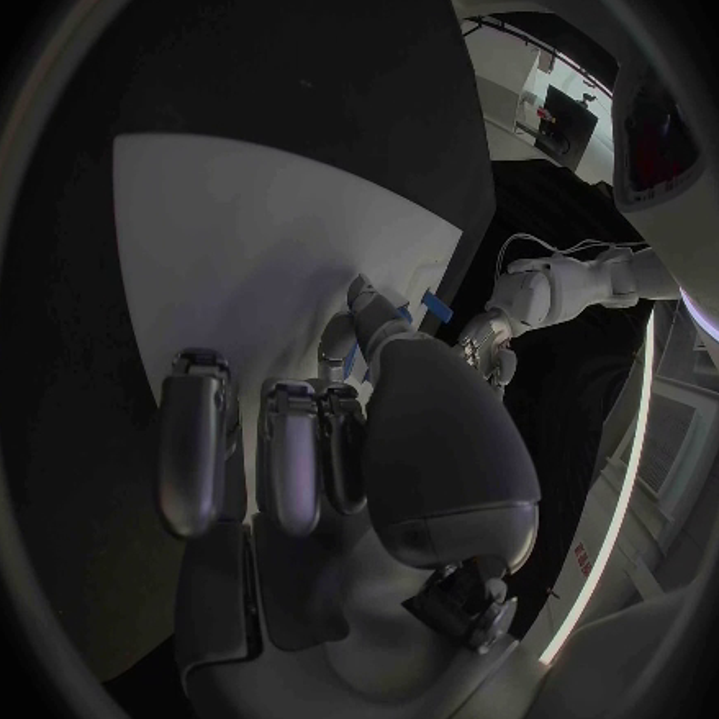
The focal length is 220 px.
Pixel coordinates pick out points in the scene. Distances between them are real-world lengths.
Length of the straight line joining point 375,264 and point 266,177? 11 cm
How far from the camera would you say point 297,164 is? 7 cm
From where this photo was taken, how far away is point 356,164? 10 cm
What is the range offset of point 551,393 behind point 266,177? 70 cm
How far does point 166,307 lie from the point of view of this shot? 6 cm
